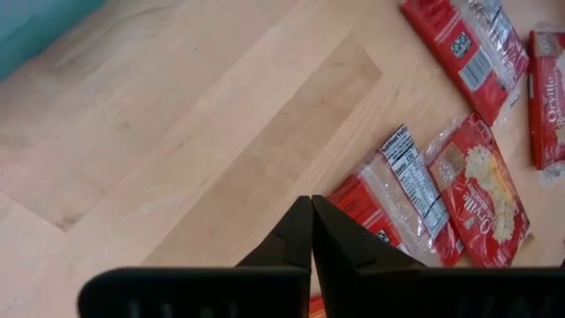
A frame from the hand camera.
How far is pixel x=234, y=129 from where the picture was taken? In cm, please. 20.6 cm
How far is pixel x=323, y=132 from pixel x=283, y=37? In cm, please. 7.9 cm
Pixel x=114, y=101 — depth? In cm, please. 17.7 cm
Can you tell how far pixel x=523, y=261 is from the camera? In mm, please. 346 mm
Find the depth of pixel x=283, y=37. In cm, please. 21.7 cm
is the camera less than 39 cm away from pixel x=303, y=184 Yes
